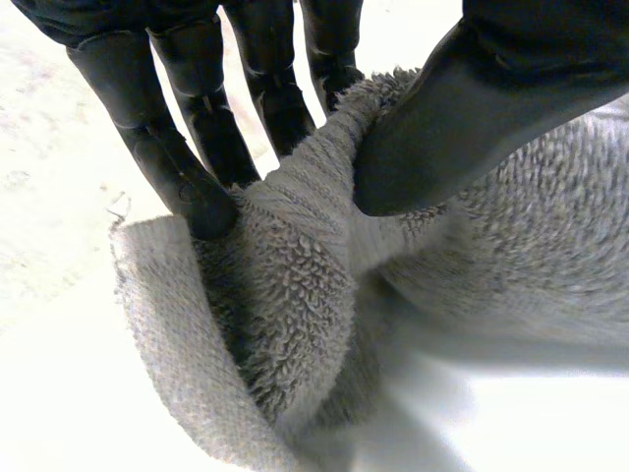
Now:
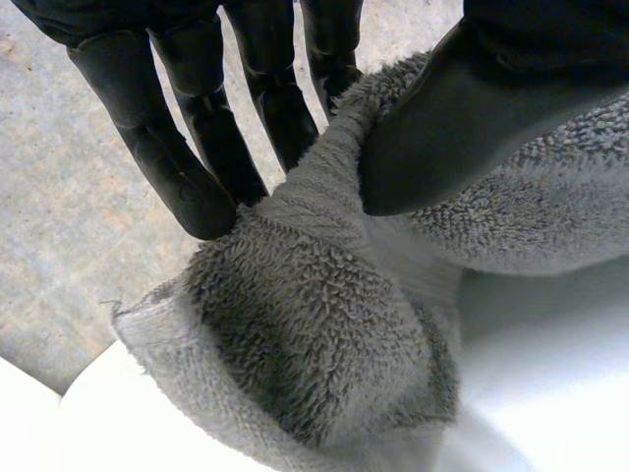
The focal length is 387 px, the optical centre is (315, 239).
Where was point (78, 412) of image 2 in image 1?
out of view
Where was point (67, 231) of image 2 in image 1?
out of view
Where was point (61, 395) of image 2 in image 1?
out of view
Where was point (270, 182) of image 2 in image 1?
hidden
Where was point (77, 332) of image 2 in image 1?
out of view
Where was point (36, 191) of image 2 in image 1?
out of view
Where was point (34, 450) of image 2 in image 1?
out of view
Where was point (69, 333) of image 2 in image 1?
out of view
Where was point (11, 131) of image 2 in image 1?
out of view
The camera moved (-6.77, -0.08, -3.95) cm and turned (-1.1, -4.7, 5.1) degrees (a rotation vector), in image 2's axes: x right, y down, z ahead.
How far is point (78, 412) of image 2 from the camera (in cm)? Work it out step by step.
Same point in image 1: out of view, so can't triangulate
Estimated depth ≈ 52.4 cm
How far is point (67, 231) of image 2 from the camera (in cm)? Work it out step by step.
Same point in image 1: out of view, so can't triangulate
Estimated depth ≈ 59.3 cm
